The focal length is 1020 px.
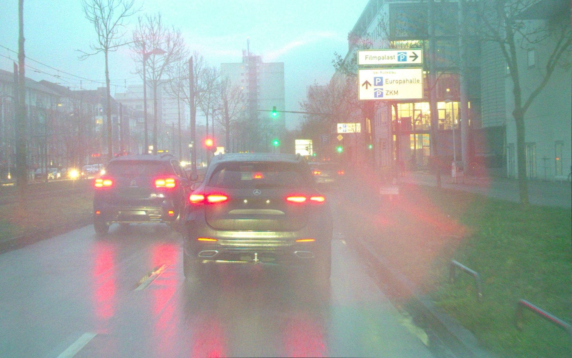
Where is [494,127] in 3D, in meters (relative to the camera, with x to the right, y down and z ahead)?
(6.36, -1.43, 30.80)

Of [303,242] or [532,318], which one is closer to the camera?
[532,318]

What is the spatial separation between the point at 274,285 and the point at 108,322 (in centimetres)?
265

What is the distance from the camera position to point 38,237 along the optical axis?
1895 centimetres

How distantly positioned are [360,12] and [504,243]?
16.4 m

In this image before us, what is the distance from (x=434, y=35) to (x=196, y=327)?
2082cm

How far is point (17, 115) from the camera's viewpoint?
2372cm

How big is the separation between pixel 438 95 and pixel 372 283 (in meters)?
25.8

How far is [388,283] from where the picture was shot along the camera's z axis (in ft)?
39.9

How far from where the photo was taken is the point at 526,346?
24.3ft

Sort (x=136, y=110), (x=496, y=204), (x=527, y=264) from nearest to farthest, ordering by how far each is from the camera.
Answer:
1. (x=527, y=264)
2. (x=136, y=110)
3. (x=496, y=204)

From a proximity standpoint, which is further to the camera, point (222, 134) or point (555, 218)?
point (555, 218)

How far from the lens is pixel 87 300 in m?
10.9

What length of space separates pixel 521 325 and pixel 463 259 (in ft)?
16.4

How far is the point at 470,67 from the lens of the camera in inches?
1212

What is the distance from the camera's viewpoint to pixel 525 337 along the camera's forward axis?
7.51 m

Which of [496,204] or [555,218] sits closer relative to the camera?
[555,218]

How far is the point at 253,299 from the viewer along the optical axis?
1178cm

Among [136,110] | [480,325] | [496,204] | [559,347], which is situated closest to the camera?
[559,347]

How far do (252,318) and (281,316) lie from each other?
343 mm

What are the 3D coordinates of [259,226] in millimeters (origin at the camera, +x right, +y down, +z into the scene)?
(-285, 589, 11798)

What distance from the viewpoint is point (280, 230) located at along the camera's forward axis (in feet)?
38.8

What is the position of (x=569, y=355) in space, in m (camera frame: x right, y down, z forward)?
(1.96, 1.22, 7.01)
